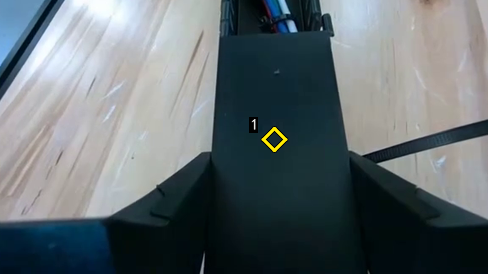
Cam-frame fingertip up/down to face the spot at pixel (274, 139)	up
